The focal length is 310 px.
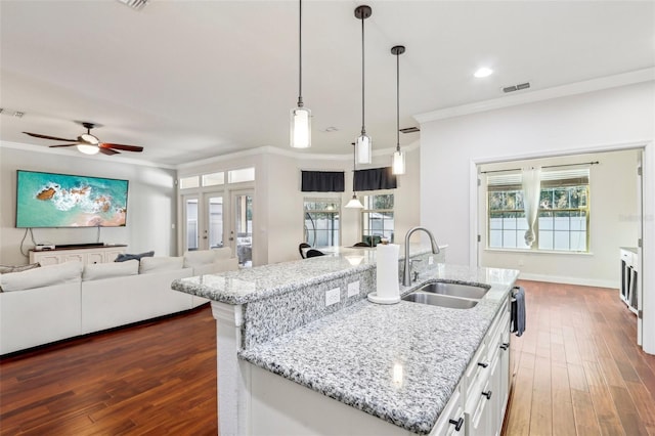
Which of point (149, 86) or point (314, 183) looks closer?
point (149, 86)

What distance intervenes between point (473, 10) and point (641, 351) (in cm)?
364

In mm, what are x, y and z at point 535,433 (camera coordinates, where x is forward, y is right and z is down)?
(2016, 1349, 1395)

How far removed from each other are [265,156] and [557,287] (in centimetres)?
618

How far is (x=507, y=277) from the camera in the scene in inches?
96.6

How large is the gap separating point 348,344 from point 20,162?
7.92 meters

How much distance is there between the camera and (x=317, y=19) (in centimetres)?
229

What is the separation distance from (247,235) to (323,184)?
2051mm

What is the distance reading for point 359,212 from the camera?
7.22 m

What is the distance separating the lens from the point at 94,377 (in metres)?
2.60

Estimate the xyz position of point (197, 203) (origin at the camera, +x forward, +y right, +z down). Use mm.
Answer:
(8023, -3364, -383)

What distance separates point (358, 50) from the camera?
2711mm

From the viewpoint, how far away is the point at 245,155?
669 cm

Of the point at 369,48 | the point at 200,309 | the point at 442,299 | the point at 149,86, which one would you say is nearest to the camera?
the point at 442,299

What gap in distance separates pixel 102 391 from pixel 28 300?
1437mm

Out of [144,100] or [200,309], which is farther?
[200,309]

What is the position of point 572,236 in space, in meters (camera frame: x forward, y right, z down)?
(6.17, 4.86, 0.38)

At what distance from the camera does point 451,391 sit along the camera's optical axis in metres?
0.86

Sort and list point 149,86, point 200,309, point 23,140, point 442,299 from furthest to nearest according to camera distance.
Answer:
point 23,140 > point 200,309 > point 149,86 > point 442,299

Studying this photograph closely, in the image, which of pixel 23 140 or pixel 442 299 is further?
pixel 23 140

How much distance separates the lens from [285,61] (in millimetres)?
2924

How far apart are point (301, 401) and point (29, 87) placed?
4.57m

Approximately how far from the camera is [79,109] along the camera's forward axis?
4.16 meters
